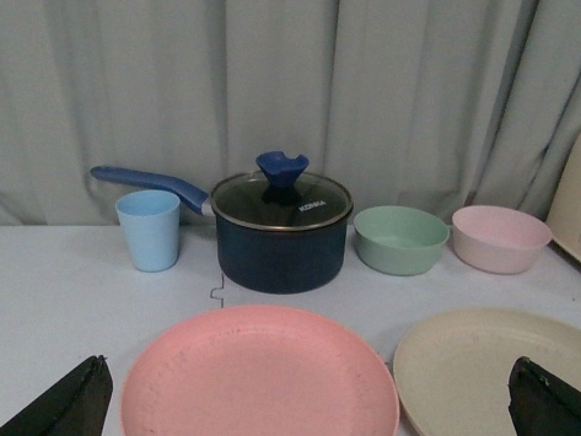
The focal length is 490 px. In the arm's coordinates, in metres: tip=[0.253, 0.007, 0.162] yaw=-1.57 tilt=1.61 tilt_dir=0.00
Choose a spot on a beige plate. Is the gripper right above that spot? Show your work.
Beige plate: at (475, 385)
Where the gripper would land: below the image
Error right in the image ~ 0.195 m
Error up in the image ~ 0.252 m
Image right, in the arm's axes = (cos(yaw), sin(yaw)) = (cos(-1.57), sin(-1.57)) = (0.001, -1.000)
Image up, in the arm's axes = (-sin(yaw), cos(yaw)) = (1.000, 0.001)
Move = error right * image right + error up * image up = 0.195 * (0.001, -1.000) + 0.252 * (1.000, 0.001) = (0.252, -0.195) m
New position = tip + move = (0.253, 0.007) + (0.252, -0.195) = (0.505, -0.188) m
Length of the move = sqrt(0.252**2 + (-0.195)**2) = 0.319 m
Lined up (within 0.02 m)? 0.319 >= 0.02, so no
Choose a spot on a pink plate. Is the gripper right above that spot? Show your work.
Pink plate: at (258, 410)
Where the gripper would land: below the image
Error right in the image ~ 0.001 m
Error up in the image ~ 0.231 m
Image right, in the arm's axes = (cos(yaw), sin(yaw)) = (cos(-1.57), sin(-1.57)) = (0.001, -1.000)
Image up, in the arm's axes = (-sin(yaw), cos(yaw)) = (1.000, 0.001)
Move = error right * image right + error up * image up = 0.001 * (0.001, -1.000) + 0.231 * (1.000, 0.001) = (0.231, -0.001) m
New position = tip + move = (0.253, 0.007) + (0.231, -0.001) = (0.484, 0.006) m
Length of the move = sqrt(0.231**2 + (-0.001)**2) = 0.231 m
Lined up (within 0.02 m)? 0.231 >= 0.02, so no
